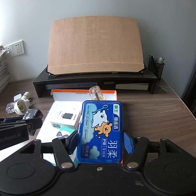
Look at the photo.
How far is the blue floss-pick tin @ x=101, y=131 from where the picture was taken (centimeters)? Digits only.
12.5

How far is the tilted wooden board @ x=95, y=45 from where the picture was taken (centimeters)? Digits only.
40.7

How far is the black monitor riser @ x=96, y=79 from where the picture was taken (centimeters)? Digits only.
39.0

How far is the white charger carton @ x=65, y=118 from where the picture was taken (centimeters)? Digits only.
29.3

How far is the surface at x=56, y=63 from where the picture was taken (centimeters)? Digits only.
40.7

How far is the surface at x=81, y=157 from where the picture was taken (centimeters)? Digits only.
11.0

